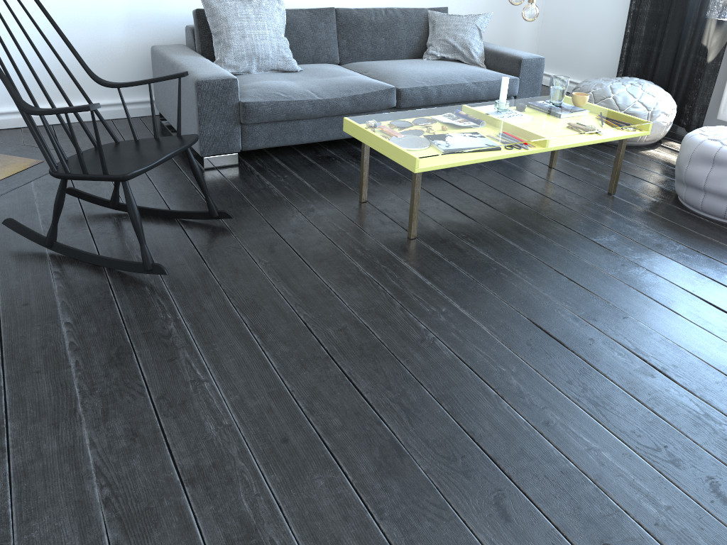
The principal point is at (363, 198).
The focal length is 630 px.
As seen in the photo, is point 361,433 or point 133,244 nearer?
point 361,433

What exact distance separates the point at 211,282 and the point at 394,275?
0.67m

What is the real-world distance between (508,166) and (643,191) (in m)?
0.72

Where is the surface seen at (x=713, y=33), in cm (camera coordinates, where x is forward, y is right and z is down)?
(412, 230, -108)

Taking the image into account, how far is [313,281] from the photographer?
7.55ft

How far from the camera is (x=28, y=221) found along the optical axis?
2.65 meters

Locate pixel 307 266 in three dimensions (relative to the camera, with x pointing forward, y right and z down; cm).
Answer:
(240, -21, 26)

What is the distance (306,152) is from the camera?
3625 mm

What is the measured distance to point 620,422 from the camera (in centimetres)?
169

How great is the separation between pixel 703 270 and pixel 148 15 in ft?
11.2

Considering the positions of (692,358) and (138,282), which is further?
(138,282)

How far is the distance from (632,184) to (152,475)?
284cm

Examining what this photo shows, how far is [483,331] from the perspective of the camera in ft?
6.75

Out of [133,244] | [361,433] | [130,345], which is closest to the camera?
[361,433]

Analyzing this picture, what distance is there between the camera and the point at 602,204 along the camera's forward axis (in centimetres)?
311

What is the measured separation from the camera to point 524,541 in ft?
4.41

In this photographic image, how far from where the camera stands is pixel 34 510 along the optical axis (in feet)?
4.46

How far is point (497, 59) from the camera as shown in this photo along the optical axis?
4293 millimetres

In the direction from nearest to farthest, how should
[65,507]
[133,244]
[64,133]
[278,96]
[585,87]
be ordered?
[65,507] < [133,244] < [278,96] < [64,133] < [585,87]

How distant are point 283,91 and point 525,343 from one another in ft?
6.54

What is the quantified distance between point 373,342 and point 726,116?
3.53 m

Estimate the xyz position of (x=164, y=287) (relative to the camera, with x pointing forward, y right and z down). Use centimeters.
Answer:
(222, -71, 32)

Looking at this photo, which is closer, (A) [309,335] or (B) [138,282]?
(A) [309,335]
